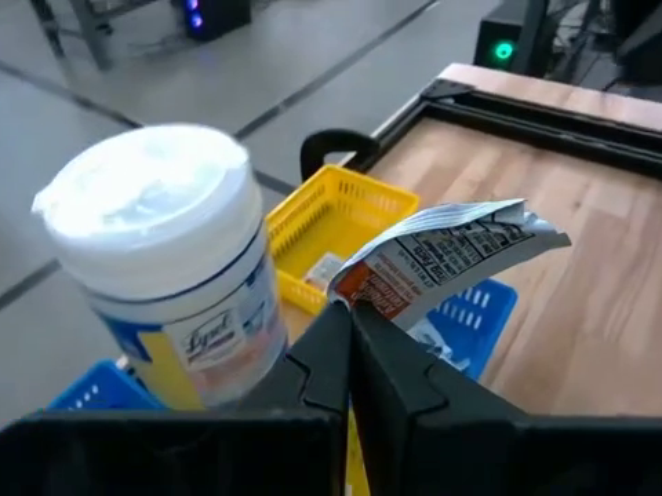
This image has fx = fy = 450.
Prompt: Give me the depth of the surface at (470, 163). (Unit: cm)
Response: 56.6 cm

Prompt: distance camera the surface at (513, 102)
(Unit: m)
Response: 0.628 m

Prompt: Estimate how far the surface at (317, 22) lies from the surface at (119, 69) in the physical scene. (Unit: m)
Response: 1.501 m

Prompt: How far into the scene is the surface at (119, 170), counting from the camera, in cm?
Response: 22.0 cm

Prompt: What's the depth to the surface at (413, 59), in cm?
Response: 282.3 cm

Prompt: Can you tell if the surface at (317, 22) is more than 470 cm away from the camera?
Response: No

